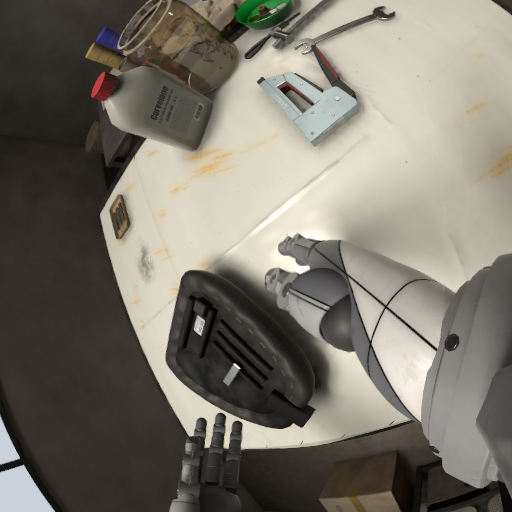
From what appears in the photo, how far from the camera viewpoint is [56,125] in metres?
1.630

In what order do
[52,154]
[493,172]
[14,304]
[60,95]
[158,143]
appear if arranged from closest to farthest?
[493,172] → [158,143] → [14,304] → [60,95] → [52,154]

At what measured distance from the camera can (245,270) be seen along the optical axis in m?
0.387

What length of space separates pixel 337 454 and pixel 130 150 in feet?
9.419

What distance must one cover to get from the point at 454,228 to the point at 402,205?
0.250ft

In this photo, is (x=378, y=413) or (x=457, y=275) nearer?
(x=457, y=275)

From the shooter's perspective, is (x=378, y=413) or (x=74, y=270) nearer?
(x=378, y=413)

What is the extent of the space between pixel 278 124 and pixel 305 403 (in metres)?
0.409

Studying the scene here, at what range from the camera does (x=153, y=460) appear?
1.155m

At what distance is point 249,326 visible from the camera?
311mm

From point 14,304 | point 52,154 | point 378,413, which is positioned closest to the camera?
point 378,413

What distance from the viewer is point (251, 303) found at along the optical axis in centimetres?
33.8

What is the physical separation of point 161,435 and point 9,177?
8.143ft

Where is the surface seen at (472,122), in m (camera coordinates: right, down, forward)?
(0.288, -0.178, 0.193)

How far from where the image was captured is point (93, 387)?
1.190 m

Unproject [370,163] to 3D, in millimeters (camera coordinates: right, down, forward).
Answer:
(151, -122, 278)

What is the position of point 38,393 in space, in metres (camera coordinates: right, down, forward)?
(-1.324, 0.837, 0.866)

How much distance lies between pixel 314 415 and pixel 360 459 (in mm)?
1212

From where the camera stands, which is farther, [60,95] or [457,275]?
[60,95]

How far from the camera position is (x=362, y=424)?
0.290m

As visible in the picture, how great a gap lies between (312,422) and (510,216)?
431 mm

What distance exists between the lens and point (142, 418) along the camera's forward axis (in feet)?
4.324

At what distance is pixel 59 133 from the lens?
1.734 m
